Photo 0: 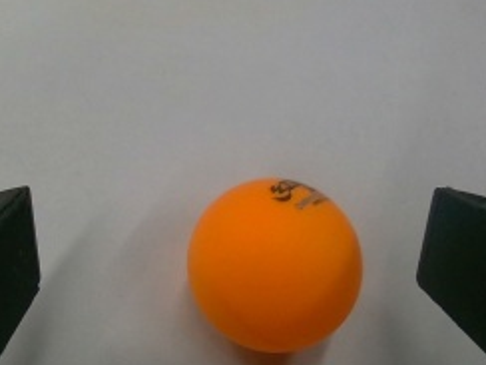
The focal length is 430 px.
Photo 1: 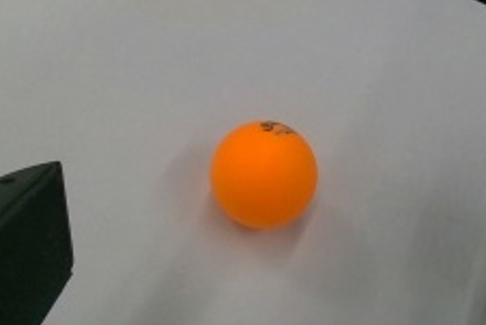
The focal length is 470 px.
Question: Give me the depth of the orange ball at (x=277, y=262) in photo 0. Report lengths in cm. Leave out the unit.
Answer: 8.7

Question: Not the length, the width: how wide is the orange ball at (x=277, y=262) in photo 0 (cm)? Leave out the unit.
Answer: 3.8

